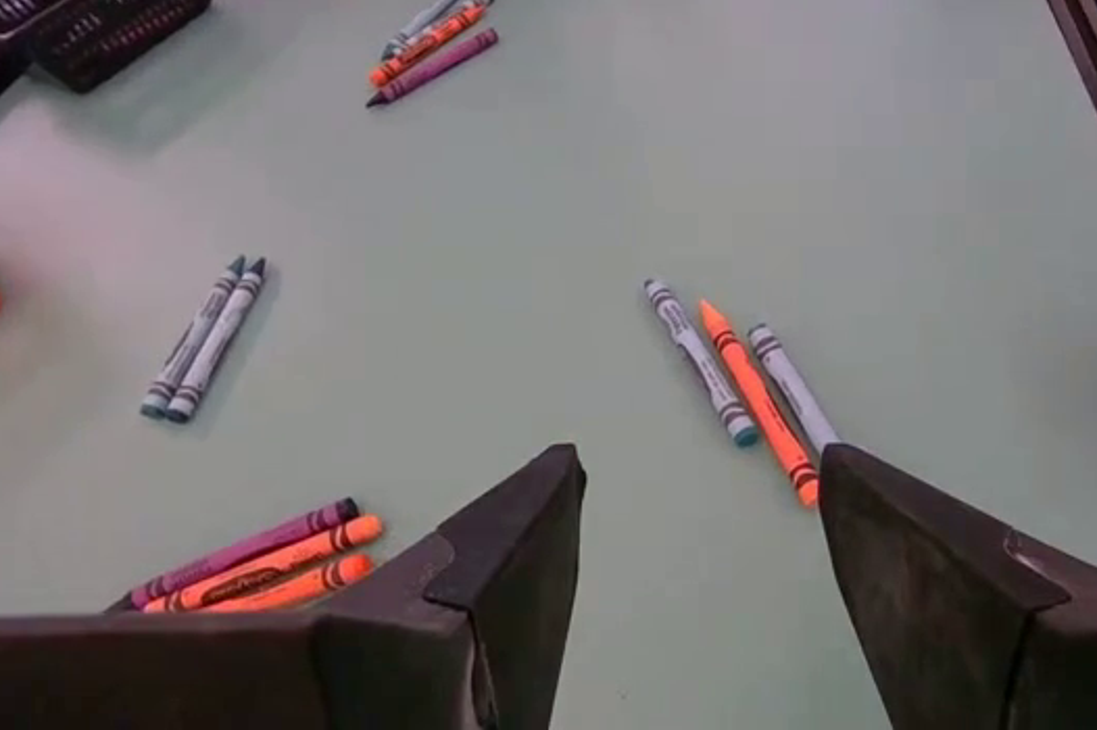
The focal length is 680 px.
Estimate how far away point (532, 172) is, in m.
0.34
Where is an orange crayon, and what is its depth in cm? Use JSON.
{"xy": [445, 32], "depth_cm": 42.7}
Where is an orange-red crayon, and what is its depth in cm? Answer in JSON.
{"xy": [791, 455], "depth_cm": 22.0}
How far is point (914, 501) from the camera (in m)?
0.08
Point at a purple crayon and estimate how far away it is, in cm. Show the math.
Pixel: (332, 514)
Opposite edges: (110, 607), (355, 505)
Apparent span = √((355 − 110)² + (607 − 505)²) = 265 px
Physical span ≈ 10.0 cm
Depth = focal length × physical span / apparent span = 680 × 10.0 / 265 = 25.7 cm
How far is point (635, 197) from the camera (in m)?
0.31
